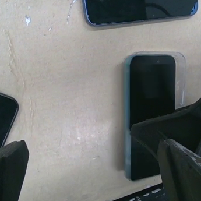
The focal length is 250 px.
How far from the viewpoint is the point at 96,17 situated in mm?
265

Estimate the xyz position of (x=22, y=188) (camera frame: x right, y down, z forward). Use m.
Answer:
(-0.085, 0.096, 0.273)

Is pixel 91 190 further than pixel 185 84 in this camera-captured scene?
No

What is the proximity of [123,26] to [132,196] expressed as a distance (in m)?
0.21

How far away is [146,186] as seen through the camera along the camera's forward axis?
326mm

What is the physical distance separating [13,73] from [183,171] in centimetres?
20.0

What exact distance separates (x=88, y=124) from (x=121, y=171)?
76 mm

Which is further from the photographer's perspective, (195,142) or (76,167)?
(76,167)

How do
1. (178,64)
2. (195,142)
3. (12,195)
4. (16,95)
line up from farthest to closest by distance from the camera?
(178,64)
(16,95)
(195,142)
(12,195)

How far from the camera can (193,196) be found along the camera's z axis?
0.10 m

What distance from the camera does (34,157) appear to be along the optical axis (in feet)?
0.89

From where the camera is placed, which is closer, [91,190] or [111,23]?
[111,23]

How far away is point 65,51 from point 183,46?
15.2cm

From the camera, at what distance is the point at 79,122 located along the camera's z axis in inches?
11.15

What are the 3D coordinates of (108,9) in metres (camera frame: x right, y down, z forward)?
(0.009, -0.097, 0.268)

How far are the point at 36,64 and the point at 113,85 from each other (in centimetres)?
8.9

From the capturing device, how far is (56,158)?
28.0cm

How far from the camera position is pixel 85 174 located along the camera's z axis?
0.29 m

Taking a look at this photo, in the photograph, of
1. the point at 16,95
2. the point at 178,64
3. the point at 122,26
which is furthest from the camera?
the point at 178,64

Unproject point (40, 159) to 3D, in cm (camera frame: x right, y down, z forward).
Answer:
(-6.5, 6.4, 27.5)

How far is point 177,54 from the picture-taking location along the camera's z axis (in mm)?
313

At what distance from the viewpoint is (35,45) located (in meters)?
0.26

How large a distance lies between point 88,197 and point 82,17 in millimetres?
208
